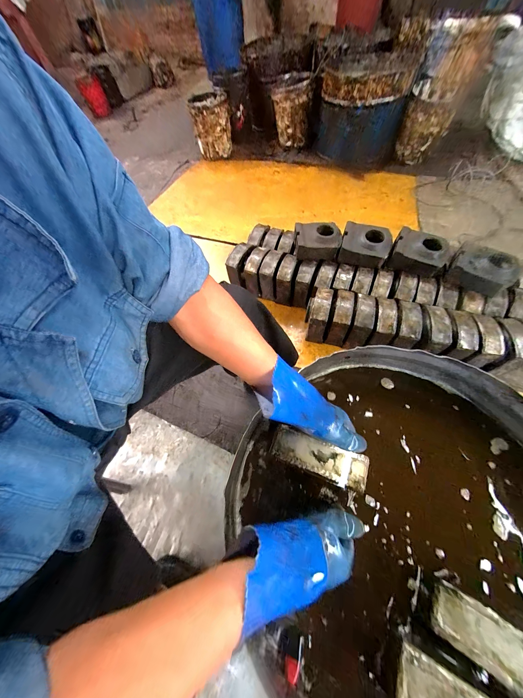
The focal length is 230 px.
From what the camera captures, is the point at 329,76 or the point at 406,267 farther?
the point at 329,76

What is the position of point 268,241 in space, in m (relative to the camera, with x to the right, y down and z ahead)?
(0.036, -0.527, 1.114)

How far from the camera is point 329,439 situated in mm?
337

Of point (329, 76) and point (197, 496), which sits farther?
point (329, 76)

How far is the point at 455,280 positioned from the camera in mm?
860

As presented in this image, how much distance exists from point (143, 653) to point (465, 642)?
382mm

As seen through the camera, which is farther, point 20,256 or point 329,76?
point 329,76

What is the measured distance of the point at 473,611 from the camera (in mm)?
295

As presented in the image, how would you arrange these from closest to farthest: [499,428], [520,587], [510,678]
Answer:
[510,678] < [520,587] < [499,428]

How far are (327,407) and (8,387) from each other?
0.345m

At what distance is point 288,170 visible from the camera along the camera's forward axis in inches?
68.34

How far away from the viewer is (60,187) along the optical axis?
175 millimetres

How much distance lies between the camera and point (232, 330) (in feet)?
1.046

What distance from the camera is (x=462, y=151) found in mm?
1626

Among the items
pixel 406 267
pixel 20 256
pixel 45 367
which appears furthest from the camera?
pixel 406 267

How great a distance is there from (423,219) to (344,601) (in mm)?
1824

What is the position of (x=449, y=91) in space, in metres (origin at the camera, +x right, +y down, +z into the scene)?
(1.343, -1.843, 1.617)

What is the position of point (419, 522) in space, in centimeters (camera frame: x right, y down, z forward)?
(27.7, 30.5, 39.7)

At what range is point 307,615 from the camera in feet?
1.181

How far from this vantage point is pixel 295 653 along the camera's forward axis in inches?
13.02

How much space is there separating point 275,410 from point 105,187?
11.41 inches

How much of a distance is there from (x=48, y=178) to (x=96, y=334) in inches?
5.16

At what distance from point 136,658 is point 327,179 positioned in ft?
7.079
